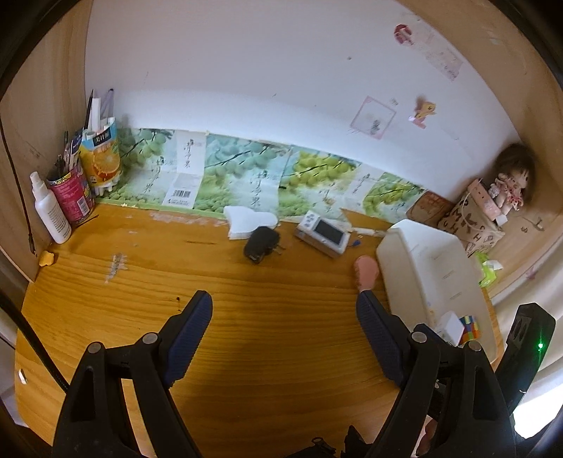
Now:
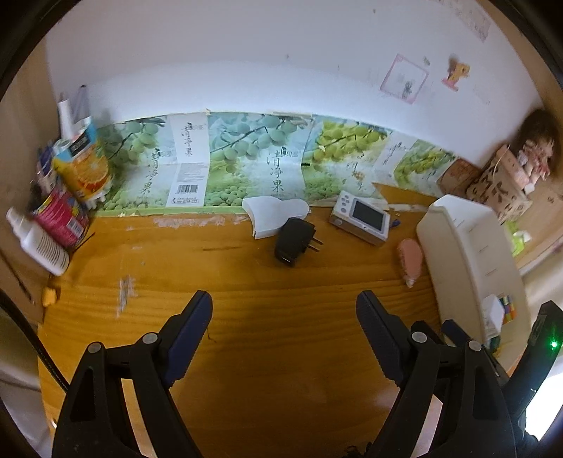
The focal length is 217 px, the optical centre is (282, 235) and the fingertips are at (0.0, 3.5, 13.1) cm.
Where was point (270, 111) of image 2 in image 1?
[257, 138]
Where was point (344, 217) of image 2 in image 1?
[307, 231]
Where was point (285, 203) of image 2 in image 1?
[258, 214]
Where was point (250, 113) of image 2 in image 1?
[240, 138]
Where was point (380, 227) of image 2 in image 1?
[338, 242]
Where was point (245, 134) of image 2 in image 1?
[234, 155]
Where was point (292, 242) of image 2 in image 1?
[259, 245]
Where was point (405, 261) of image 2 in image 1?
[360, 274]
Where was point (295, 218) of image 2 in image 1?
[264, 227]
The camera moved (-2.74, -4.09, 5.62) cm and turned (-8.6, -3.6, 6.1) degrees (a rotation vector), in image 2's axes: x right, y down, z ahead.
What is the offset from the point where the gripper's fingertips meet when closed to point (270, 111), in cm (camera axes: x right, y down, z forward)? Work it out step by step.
In image 1: (257, 138)
Lens distortion: too large to triangulate
Depth ≈ 27.6 cm
Right of the camera ≈ -1.6 cm
Down from the camera ≈ -17.9 cm
From the fingertips = (right, down, depth) - fingertips = (-1.6, -17.9, 27.6) - (0.0, 3.5, 13.1) = (-1.6, -21.4, 14.5) cm
Between the fingers? no
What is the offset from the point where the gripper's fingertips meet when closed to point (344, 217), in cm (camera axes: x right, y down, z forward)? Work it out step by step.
In image 1: (307, 231)
Lens distortion: too large to triangulate
Depth ≈ 29.3 cm
Right of the camera ≈ 8.7 cm
Down from the camera ≈ -2.5 cm
From the fingertips = (right, down, depth) - fingertips = (8.7, -2.5, 29.3) - (0.0, 3.5, 13.1) = (8.7, -6.0, 16.2) cm
Between the fingers? no
